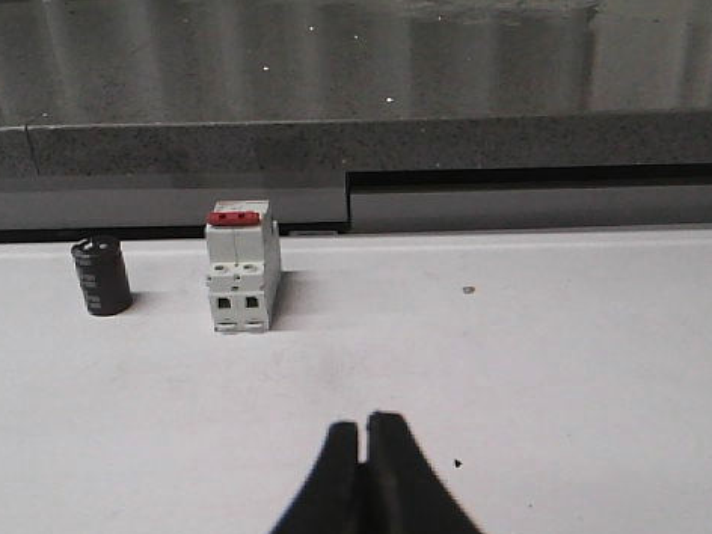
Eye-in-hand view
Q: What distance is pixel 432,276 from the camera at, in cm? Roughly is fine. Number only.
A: 52
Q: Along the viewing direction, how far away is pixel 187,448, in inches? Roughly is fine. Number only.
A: 15
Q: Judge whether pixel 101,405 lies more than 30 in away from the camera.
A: No
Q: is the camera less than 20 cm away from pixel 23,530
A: No
